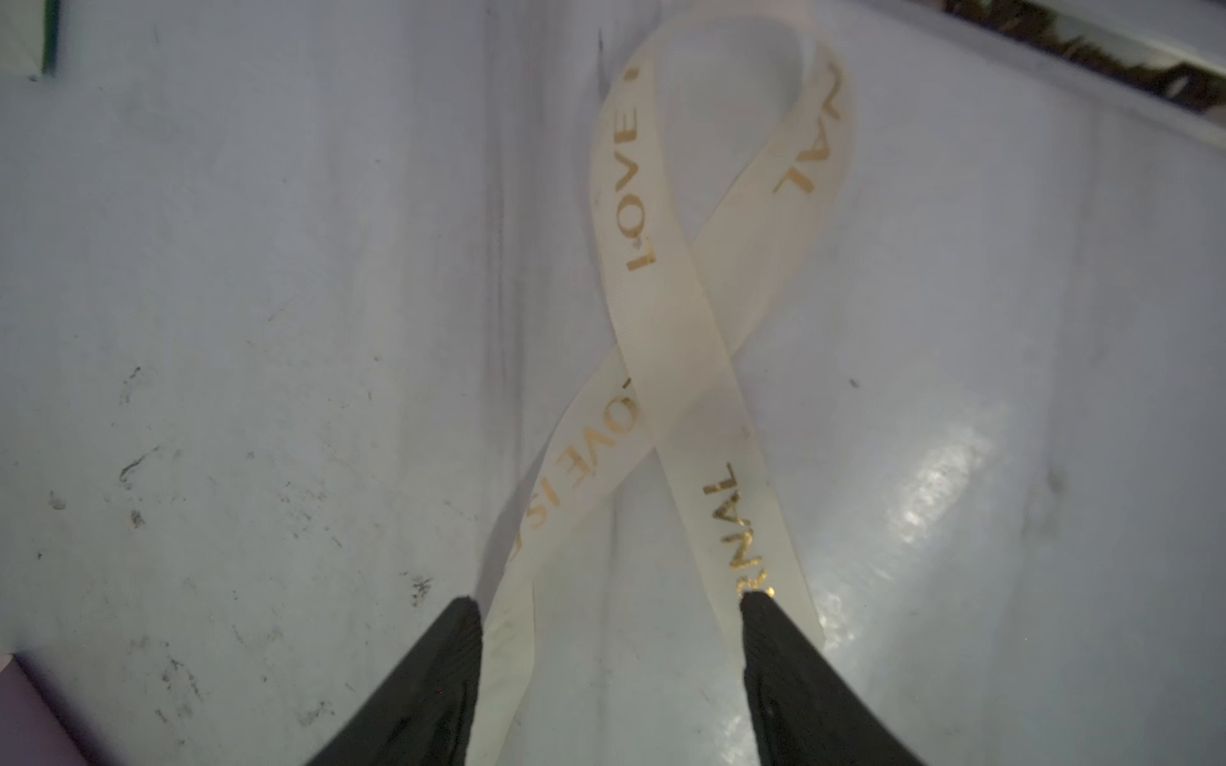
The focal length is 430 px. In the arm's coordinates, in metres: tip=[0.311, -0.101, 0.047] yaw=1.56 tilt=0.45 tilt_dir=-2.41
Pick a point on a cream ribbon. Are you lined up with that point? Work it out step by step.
Cream ribbon: at (663, 332)
Spot straight below the gripper: (636, 538)
Error right in the picture ≈ 0.007 m
Error up in the picture ≈ 0.057 m
Picture right, in the arm's axes = (cos(yaw), sin(yaw)) = (cos(1.56), sin(1.56)) = (0.011, 1.000)
Picture up, in the arm's axes = (-sin(yaw), cos(yaw)) = (-1.000, 0.011)
Move = error right × picture right + error up × picture up = 0.007 × (0.011, 1.000) + 0.057 × (-1.000, 0.011) = (-0.057, 0.008) m
Goal = tip + move = (0.311, -0.101) + (-0.057, 0.008) = (0.254, -0.093) m
Distance to move = √((-0.057)² + 0.008²) = 0.058 m
Lined up (within 0.02 m)? 0.058 ≥ 0.02, so no
